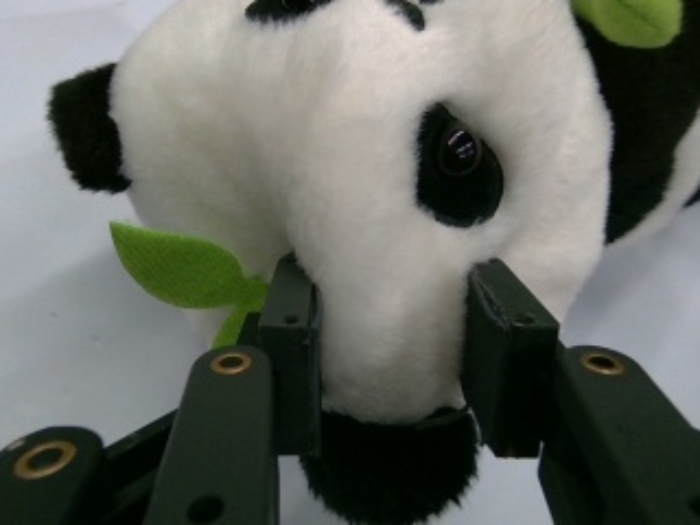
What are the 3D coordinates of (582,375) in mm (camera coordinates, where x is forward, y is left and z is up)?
(70, -34, -17)

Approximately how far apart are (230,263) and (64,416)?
71 millimetres

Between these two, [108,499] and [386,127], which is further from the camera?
[386,127]

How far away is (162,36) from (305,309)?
58 mm

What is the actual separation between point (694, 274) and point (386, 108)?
23.5 cm

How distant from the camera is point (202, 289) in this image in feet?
0.38

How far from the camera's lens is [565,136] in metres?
0.09

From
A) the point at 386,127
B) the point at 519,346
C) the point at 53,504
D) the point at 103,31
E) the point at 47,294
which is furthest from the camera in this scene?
the point at 103,31

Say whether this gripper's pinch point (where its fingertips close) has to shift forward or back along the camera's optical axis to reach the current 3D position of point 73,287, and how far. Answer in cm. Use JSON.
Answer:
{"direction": "forward", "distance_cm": 4.0}

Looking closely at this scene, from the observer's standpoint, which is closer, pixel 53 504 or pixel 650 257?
pixel 53 504

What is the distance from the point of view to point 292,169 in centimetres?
10.1

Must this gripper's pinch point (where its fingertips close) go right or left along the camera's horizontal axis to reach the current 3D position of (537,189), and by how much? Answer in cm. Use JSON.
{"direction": "right", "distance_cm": 2.8}

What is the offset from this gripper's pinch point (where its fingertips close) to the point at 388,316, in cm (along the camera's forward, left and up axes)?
(-2.3, 0.1, -0.3)

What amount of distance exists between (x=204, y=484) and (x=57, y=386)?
11.1cm

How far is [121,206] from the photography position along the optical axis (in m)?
0.17

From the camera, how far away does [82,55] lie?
210mm

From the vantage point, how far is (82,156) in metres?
0.09

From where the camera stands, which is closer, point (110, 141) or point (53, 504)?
point (53, 504)

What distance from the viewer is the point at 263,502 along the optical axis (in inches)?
1.90

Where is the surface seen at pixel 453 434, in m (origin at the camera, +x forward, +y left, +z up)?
(0.102, -0.022, -0.037)

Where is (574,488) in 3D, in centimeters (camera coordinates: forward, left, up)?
(6.9, -3.3, -3.3)

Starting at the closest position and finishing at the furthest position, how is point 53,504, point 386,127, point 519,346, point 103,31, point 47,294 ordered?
1. point 53,504
2. point 519,346
3. point 386,127
4. point 47,294
5. point 103,31

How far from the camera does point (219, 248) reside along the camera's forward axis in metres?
0.11

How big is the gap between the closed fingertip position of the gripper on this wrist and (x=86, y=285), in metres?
0.10

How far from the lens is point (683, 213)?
0.914ft

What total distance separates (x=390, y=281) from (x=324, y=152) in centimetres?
3.1

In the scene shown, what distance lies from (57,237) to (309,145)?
11.1 centimetres
